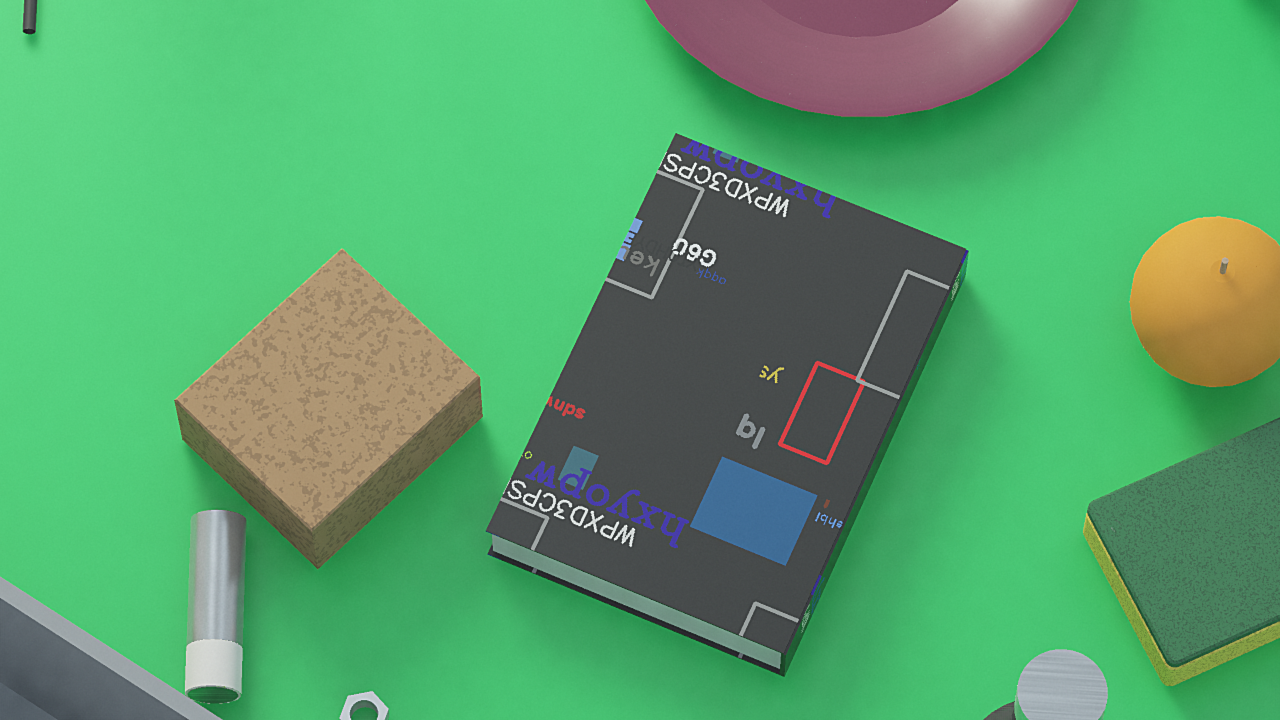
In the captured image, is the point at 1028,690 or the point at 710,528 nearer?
the point at 1028,690

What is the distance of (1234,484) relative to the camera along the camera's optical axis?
2147 mm

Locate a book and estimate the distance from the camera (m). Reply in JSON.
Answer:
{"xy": [728, 404], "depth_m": 2.161}

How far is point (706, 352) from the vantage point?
2169mm

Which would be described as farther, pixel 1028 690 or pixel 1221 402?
pixel 1221 402

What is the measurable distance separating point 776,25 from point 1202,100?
6.64 inches

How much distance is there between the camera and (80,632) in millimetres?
2028

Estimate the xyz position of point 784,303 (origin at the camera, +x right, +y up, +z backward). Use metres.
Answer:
(0.055, 0.021, -2.177)

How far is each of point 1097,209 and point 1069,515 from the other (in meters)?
0.13

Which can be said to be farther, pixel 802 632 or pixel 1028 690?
pixel 802 632

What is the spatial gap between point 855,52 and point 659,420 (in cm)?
18.0

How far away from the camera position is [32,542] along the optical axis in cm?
216.9

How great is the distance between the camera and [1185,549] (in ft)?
7.01

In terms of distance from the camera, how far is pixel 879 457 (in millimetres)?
2168

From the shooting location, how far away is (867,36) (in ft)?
7.36

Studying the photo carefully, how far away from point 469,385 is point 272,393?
7.4 cm

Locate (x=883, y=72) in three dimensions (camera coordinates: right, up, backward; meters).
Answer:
(0.095, 0.112, -2.229)

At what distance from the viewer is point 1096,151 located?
222.9 centimetres
